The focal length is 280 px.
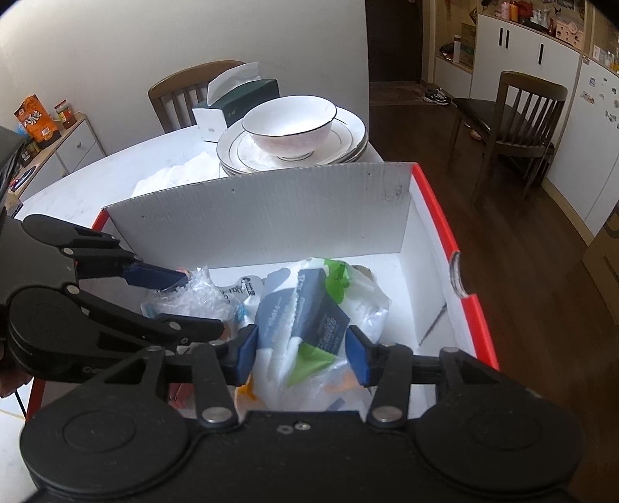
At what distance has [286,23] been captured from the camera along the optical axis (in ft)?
2.699

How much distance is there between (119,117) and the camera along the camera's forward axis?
0.979 meters

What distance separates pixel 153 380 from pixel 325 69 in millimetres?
1270

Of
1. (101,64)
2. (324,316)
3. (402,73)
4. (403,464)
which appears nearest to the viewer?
(403,464)

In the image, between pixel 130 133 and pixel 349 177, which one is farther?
pixel 130 133

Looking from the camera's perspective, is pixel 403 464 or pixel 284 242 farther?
pixel 284 242

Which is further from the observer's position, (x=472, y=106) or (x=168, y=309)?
(x=472, y=106)

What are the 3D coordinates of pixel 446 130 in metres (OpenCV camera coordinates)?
(1.064, -0.995, 1.787)

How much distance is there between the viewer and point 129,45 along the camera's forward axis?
73.5 cm

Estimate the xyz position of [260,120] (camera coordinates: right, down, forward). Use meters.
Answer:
(-0.055, -0.186, 0.336)

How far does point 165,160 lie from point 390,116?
2.017m

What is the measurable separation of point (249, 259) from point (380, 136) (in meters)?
1.825

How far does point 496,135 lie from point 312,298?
131.0cm

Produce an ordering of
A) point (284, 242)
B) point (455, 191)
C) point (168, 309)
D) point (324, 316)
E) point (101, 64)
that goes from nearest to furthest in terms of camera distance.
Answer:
point (324, 316) → point (168, 309) → point (284, 242) → point (101, 64) → point (455, 191)

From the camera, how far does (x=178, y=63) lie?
0.870m

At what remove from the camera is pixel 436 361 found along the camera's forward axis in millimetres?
85

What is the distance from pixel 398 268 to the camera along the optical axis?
26.6cm

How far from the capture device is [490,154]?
1.049 meters

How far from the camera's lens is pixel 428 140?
5.631 ft

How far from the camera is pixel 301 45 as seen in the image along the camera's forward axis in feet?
2.969

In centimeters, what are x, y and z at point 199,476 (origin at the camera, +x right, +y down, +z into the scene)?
(-1.8, 3.7, 3.8)

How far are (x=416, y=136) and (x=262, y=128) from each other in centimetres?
179.1

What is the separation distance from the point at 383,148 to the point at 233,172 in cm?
161.9
